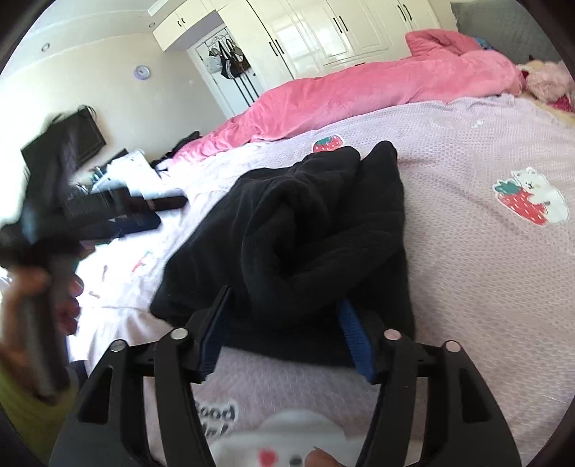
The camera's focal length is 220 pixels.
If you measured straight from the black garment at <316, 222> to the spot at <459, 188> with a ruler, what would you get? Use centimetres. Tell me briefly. approx 16.4 cm
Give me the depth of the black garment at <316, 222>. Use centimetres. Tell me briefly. It's roughly 12.3 cm from the lens.
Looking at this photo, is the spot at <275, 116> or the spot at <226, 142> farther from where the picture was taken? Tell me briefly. The spot at <226, 142> is more distant.
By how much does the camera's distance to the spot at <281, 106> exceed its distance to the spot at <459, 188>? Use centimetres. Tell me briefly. 36.3 cm, approximately.
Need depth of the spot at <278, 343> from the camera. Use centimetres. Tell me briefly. It's 12.2 cm away.
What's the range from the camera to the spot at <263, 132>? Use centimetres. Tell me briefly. Roughly 59.9 cm from the viewpoint.
